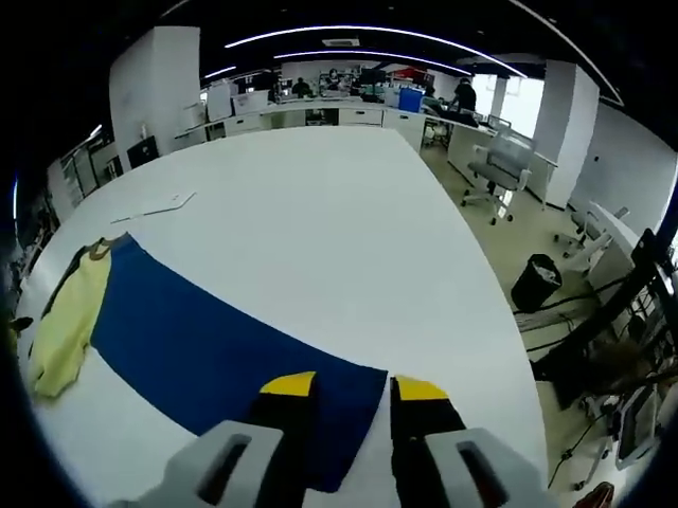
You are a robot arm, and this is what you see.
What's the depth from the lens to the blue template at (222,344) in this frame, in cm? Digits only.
13.1
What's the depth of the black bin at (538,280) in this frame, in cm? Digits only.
94.0
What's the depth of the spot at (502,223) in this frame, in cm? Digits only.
172.6
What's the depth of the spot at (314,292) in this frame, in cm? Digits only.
16.8
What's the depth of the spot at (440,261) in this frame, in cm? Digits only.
19.5
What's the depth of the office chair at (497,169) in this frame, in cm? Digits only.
168.8
